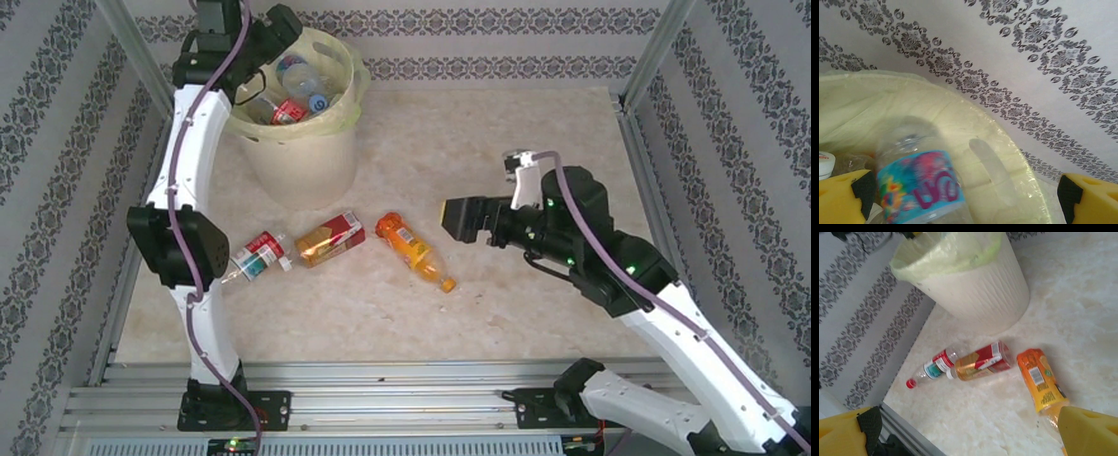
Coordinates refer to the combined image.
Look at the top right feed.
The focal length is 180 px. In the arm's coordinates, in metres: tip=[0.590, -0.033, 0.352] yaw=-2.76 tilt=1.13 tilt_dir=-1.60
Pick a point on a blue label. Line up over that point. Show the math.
Blue label: pixel (919, 186)
Going straight down, the gripper lands at: (910, 192)
Error right in the image ~ 0.006 m
Error up in the image ~ 0.004 m
Image right, in the arm's axes = (cos(yaw), sin(yaw)) = (cos(-2.76), sin(-2.76)) = (-0.928, -0.372)
Image up, in the arm's axes = (-sin(yaw), cos(yaw)) = (0.372, -0.928)
Move = error right * image right + error up * image up = 0.006 * (-0.928, -0.372) + 0.004 * (0.372, -0.928) = (-0.004, -0.006) m
New position = tip + move = (0.590, -0.033) + (-0.004, -0.006) = (0.586, -0.039) m
Distance to move = sqrt((-0.004)**2 + (-0.006)**2) = 0.007 m
Already lined up (within 0.02 m)? 0.007 < 0.02, so yes
